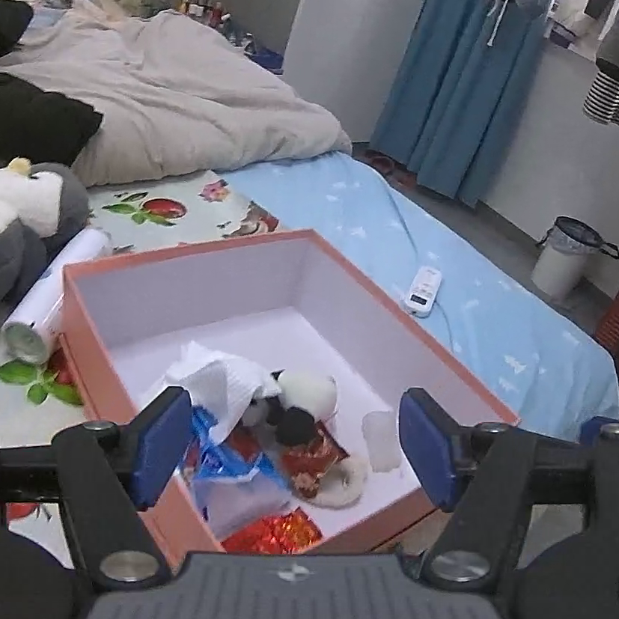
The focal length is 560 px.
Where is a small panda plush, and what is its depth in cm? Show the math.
Pixel: (308, 395)
Edge pixels: (295, 446), (307, 372)
Size in pixels = √((307 - 295)² + (446 - 372)²) = 75 px
True size ≈ 6.9 cm
Depth = focal length × true size / size in pixels = 560 × 6.9 / 75 = 51.5 cm
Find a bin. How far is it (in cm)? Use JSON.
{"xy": [566, 257], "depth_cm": 204.7}
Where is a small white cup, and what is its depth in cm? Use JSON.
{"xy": [381, 432], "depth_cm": 56.9}
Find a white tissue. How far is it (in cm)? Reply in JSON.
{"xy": [216, 382], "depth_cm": 44.3}
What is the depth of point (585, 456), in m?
0.087
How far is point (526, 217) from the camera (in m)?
2.434
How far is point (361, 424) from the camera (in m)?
0.579
